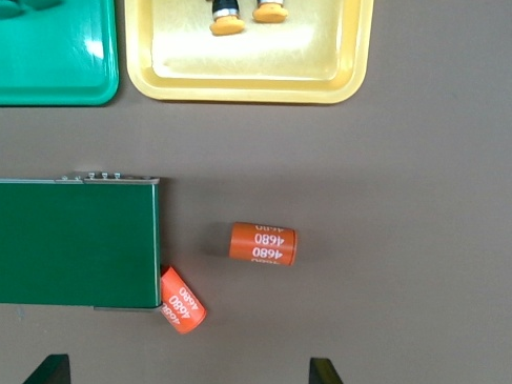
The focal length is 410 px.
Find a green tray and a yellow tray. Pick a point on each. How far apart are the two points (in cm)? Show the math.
Green tray: at (7, 69), depth ≈ 48.5 cm
Yellow tray: at (249, 76), depth ≈ 47.6 cm
Gap in the image plane ≈ 29.0 cm
Depth gap = 48.5 - 47.6 = 0.9 cm
Total distance = √(gap in the image plane² + depth gap²) = √(29.0² + 0.9²) = 29.0 cm
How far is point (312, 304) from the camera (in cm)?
55.2
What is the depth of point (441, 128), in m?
0.48
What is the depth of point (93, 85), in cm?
48.4
